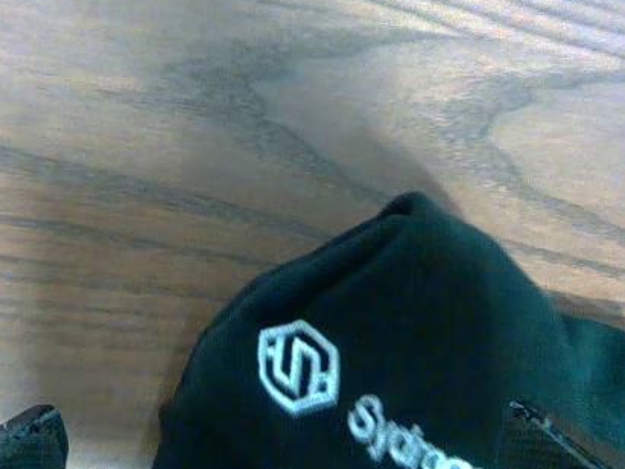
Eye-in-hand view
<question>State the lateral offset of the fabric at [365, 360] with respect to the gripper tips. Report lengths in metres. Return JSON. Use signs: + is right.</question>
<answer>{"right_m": 0.022}</answer>
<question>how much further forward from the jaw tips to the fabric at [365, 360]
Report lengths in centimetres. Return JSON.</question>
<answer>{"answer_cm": 3.3}</answer>
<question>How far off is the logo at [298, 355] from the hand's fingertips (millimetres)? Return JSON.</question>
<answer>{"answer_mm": 33}</answer>
